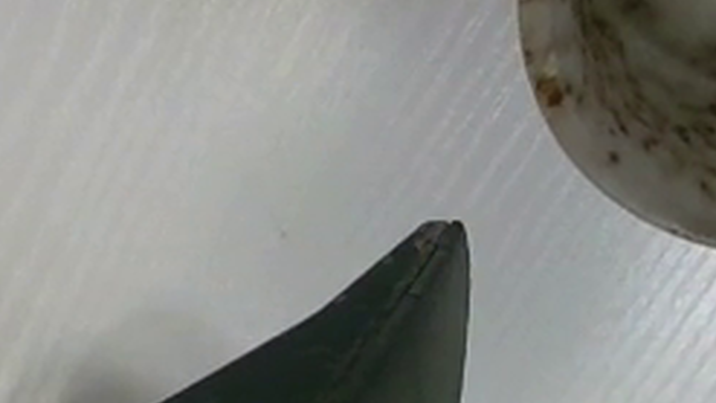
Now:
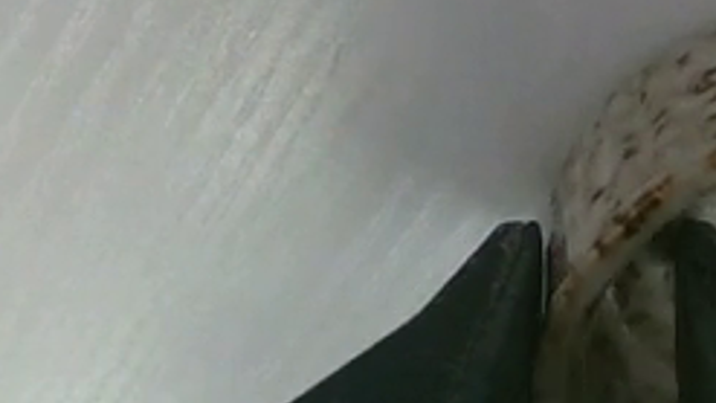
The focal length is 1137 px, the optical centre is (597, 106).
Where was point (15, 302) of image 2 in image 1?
[106, 15]
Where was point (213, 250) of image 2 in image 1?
out of view
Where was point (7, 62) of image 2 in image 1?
out of view
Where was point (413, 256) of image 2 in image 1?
out of view
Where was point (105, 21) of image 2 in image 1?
out of view
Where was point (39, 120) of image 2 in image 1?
out of view
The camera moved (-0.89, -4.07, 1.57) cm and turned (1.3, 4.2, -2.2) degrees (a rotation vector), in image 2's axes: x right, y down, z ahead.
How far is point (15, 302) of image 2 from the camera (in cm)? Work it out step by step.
Match in image 1: (106, 15)
Lens distortion: small
Without the rotation = (106, 15) rotated by (-1.3, -4.2, 2.2) degrees = (8, 17)
Shift in y = 17 - 302 = -285 px
Pixels from centre = 17 - 106 = -89 px
Depth = (focal length * move down - pixels from centre * move ahead) / shift = (1137 * (-4.07) - (-89) * 1.57) / (-285) = (-4627.59 - (-139.73)) / (-285) = -4487.86 / (-285) = 15.7 cm
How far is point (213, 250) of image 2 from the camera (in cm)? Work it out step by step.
Match in image 1: out of view, so can't triangulate
Estimated depth ≈ 15.5 cm
